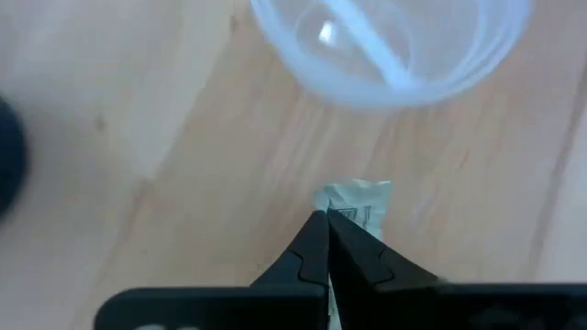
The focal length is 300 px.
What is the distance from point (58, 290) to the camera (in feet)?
0.45

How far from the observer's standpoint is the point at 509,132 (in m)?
0.16

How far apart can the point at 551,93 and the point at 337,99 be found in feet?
0.41

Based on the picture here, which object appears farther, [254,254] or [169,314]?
[254,254]

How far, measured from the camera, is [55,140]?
0.15 metres

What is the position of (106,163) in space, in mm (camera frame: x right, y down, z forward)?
(-94, -2, 146)

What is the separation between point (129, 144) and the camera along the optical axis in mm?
148

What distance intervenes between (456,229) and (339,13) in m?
0.13

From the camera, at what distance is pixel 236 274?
14.2 cm

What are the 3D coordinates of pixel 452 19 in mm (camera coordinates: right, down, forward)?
(91, -87, 171)

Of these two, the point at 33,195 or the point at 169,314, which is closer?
the point at 169,314

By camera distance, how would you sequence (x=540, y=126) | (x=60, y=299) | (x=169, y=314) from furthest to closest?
(x=540, y=126), (x=60, y=299), (x=169, y=314)

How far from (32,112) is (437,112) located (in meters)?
0.21

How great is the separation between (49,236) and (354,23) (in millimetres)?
188

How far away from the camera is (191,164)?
148 millimetres

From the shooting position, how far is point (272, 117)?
155mm

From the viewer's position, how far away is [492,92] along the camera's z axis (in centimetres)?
16.6

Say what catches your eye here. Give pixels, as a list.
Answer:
- clear cup [390,46]
